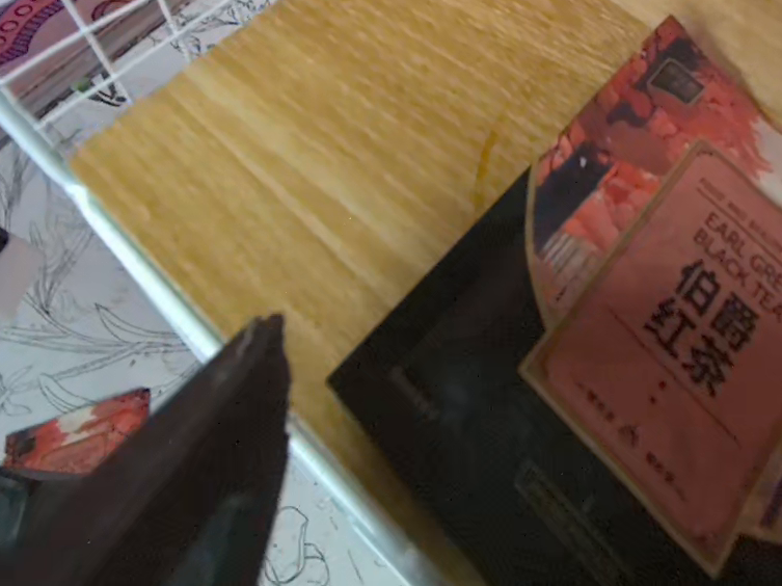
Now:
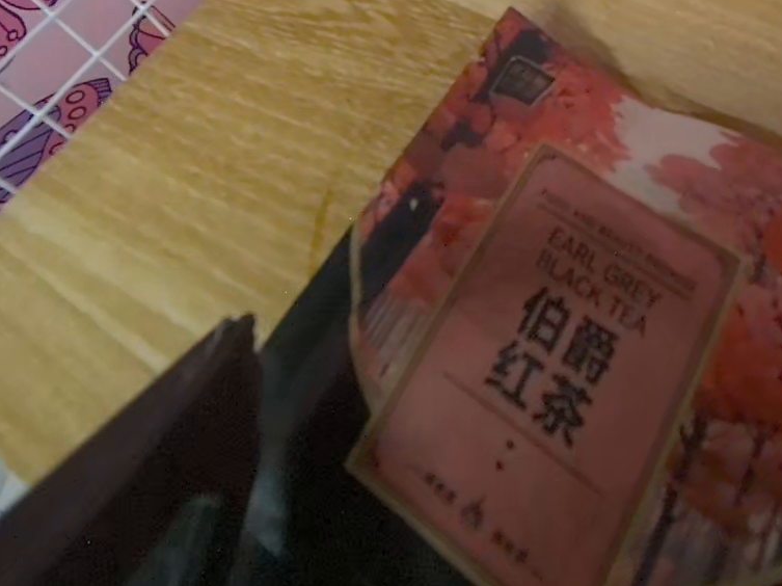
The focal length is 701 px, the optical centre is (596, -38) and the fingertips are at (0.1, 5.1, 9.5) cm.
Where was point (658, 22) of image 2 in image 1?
out of view
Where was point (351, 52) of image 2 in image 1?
[511, 15]
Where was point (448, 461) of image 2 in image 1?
[609, 385]
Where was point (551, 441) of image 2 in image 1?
[697, 389]
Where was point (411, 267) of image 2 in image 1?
[584, 215]
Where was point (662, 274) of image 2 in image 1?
out of view
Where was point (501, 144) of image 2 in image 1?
[663, 131]
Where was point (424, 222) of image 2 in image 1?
[592, 180]
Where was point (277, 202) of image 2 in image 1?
[445, 130]
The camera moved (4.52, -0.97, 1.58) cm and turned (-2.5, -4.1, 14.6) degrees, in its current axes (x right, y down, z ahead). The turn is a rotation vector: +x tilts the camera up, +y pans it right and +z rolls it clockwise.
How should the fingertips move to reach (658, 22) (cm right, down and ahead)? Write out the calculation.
In image 1: out of view, so can't triangulate
Estimated depth ≈ 14.1 cm
Right of the camera = (x − centre x) × depth ÷ focal length = (658 − 596) × 14.1 ÷ 701 = 1.2 cm
Down from the camera = (y − centre y) × depth ÷ focal length = (22 − (-38)) × 14.1 ÷ 701 = 1.2 cm
From the fingertips = (right, down, depth) − fingertips = (1.2, 1.2, 14.1) − (0.1, 5.1, 9.5) = (1.1, -3.9, 4.6) cm
Between the fingers? no
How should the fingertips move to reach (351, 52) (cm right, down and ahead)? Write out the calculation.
In image 1: (511, 15)
Lens distortion: small
Corrected for the turn = (511, 15) rotated by (2.5, 4.1, -14.6) degrees = (573, -2)
Parallax in x = 573 − 351 = 222 px
Pixels from centre = 573 − 596 = -23 px
Depth = (focal length × move right − pixels from centre × move ahead) ÷ parallax = (701 × 4.52 − (-23) × 1.58) ÷ 222 = (3168.52 − (-36.34)) ÷ 222 = 3204.86 ÷ 222 = 14.4 cm
Right of the camera ≈ -5.1 cm
Down from the camera ≈ 1.7 cm
From the fingertips = (right, down, depth) − fingertips = (-5.1, 1.7, 14.4) − (0.1, 5.1, 9.5) = (-5.2, -3.4, 4.9) cm
Between the fingers? no
